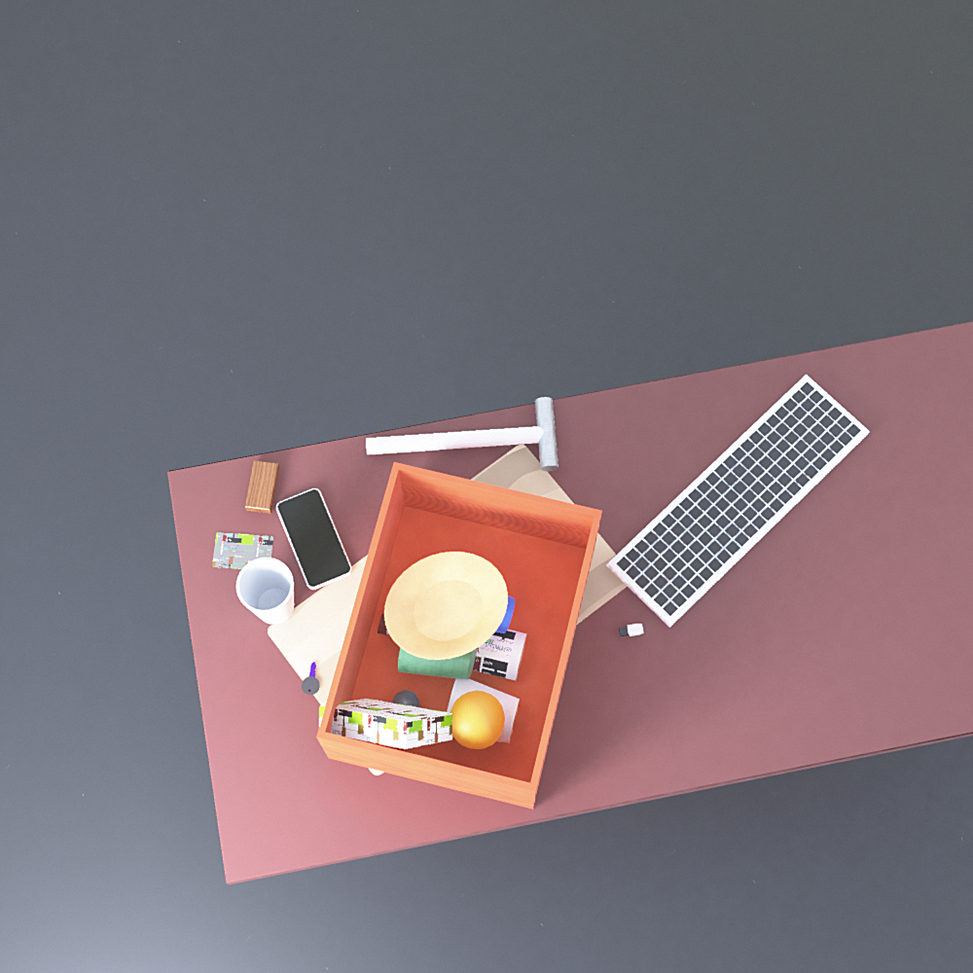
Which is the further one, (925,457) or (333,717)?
(925,457)

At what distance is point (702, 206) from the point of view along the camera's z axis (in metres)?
3.442

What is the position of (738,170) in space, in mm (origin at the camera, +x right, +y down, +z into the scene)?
(528, -661, 3468)

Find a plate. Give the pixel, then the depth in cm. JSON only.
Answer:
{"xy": [446, 605], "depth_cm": 230.0}

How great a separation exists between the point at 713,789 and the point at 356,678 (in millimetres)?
940

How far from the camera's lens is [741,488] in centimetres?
247.6

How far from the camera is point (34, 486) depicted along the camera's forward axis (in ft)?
10.672

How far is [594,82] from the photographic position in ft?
11.609

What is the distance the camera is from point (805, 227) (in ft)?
11.238

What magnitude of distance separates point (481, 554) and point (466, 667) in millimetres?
231

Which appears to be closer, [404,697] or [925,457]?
[404,697]

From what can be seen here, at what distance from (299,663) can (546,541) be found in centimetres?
40.6

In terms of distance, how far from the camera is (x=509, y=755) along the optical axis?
2364mm

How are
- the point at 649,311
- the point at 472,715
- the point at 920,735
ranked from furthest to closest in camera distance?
the point at 649,311 > the point at 920,735 > the point at 472,715

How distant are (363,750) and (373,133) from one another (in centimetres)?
169.1

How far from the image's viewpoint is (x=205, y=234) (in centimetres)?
342.8

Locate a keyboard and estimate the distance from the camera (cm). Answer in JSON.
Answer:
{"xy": [737, 500], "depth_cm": 247.4}

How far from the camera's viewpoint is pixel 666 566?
2.441 metres

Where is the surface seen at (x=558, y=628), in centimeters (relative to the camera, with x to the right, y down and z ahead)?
(10.6, 20.7, 242.4)
